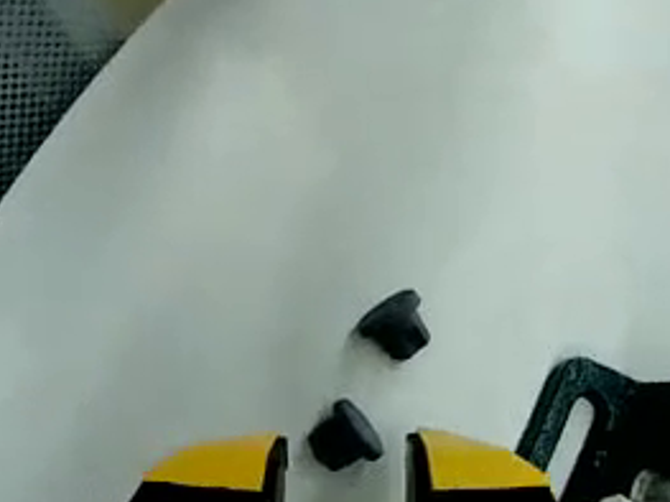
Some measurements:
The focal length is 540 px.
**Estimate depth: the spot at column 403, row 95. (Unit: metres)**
approximately 0.180 metres

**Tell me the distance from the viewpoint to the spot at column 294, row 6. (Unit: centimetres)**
approximately 19.0 centimetres

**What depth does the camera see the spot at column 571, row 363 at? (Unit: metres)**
approximately 0.149 metres

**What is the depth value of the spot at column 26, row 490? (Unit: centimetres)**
approximately 13.2 centimetres

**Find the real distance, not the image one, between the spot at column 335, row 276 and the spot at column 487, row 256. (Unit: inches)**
approximately 1.9 inches

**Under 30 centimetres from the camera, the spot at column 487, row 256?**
yes

